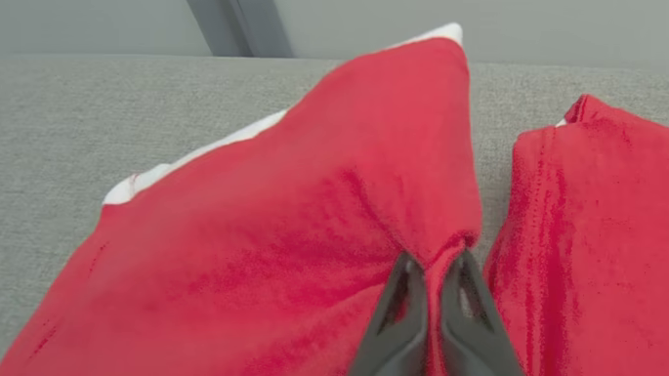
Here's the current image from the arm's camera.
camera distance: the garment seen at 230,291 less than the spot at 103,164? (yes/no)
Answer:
Yes
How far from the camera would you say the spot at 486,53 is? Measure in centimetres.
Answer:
Approximately 57.7 cm
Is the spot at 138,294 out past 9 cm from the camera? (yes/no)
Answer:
Yes
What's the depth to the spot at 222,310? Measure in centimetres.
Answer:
Approximately 13.0 cm
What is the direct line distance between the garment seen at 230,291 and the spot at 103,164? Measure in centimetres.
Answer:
Approximately 16.1 cm
